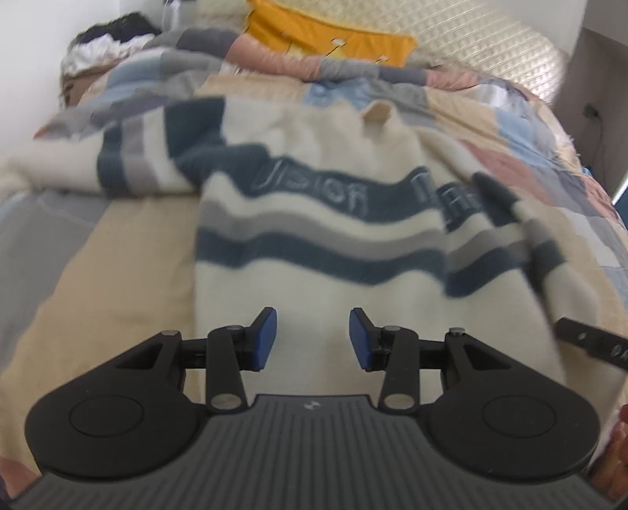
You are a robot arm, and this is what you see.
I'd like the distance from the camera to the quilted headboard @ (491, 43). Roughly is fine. 90 centimetres.
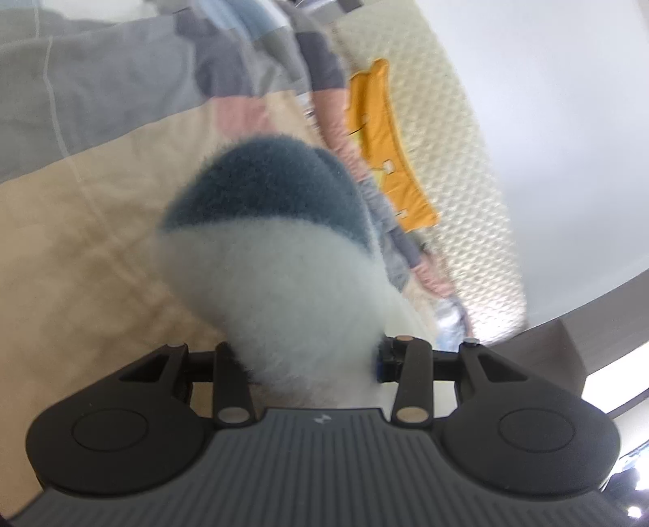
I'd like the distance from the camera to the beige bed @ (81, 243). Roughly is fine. 14 centimetres.
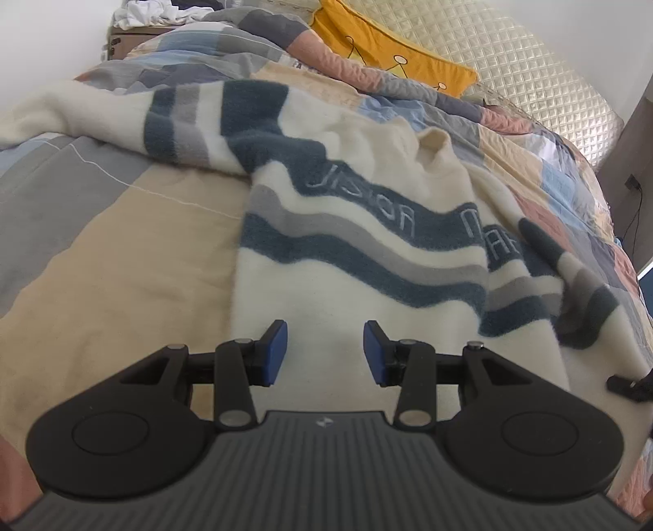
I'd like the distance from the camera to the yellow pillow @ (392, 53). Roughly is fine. 87 centimetres.
